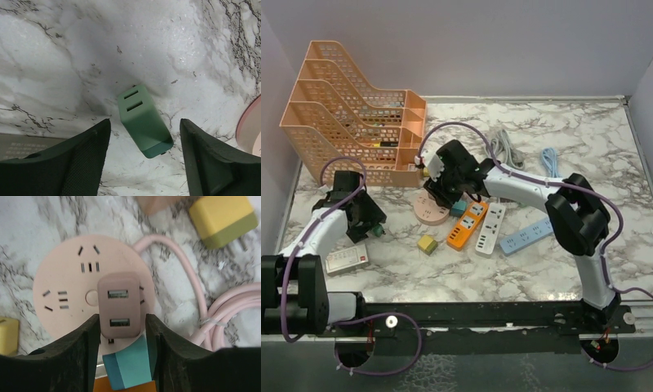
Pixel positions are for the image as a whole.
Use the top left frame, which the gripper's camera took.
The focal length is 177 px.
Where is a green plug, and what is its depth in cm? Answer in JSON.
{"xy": [142, 122], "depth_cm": 12.1}
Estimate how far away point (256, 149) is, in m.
0.196
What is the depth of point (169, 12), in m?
0.128
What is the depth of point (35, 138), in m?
0.144
